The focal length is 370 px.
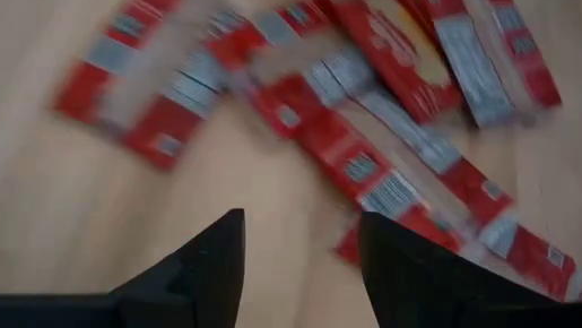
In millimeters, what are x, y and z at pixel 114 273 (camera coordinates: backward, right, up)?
(-243, -121, -75)

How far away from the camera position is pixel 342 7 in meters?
0.329

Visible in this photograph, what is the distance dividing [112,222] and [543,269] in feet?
1.119

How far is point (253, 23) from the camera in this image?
324 mm

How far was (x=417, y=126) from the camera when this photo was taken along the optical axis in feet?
1.017

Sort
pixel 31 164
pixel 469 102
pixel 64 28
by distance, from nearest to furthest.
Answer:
pixel 31 164
pixel 64 28
pixel 469 102

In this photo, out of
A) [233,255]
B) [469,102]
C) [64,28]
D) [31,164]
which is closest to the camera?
[233,255]

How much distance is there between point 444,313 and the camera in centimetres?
6.4

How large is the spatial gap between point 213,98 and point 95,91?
8.8 centimetres

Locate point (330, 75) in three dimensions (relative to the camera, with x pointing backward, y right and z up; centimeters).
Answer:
(-31.3, 3.3, 7.5)

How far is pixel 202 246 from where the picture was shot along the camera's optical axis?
78 mm

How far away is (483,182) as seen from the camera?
0.307 m

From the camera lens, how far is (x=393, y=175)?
0.287 metres

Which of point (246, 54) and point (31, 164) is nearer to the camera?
point (31, 164)

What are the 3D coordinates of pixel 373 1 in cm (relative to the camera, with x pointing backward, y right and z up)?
(-34.6, 7.7, 15.2)

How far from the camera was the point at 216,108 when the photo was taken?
0.300 metres

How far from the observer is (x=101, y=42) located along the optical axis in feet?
0.922

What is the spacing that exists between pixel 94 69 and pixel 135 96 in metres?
0.036

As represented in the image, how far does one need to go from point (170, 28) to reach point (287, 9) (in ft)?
0.353

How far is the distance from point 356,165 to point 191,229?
0.440 ft

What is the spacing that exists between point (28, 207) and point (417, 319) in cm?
26.7

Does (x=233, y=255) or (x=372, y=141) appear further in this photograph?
(x=372, y=141)
